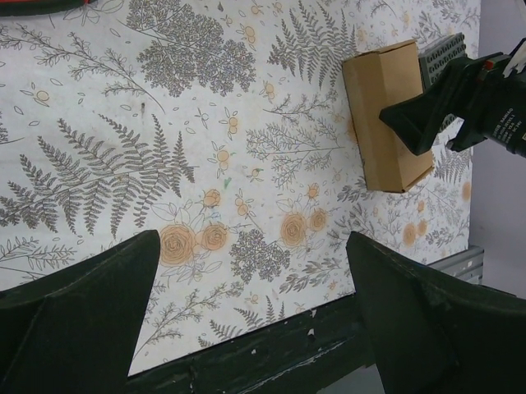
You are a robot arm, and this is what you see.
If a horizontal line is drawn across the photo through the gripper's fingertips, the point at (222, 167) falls above it.
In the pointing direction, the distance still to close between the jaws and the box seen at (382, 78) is 0.27 m.
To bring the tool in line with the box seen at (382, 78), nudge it right.
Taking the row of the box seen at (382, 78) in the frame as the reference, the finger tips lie below it.
